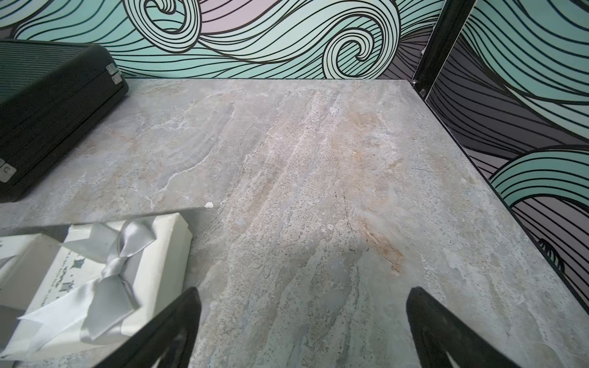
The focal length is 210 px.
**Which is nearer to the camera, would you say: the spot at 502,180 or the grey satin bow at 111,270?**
The grey satin bow at 111,270 is nearer.

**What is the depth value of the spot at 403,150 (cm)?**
Roughly 28.4 cm.

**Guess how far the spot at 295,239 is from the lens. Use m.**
The spot at 295,239 sits about 0.197 m away.

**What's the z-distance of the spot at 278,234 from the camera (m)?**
Somewhere near 0.199 m.

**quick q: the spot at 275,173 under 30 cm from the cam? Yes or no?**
yes

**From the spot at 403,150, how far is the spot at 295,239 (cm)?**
19.2 cm or so.

